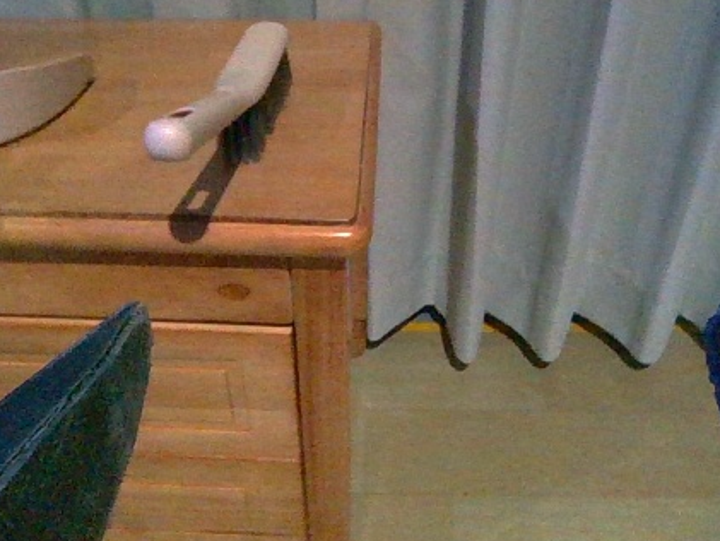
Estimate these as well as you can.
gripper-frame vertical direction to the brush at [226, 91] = down
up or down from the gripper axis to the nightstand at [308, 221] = down
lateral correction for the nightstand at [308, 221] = left
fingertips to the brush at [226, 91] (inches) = 14.3
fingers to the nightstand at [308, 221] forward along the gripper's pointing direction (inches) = 11.8
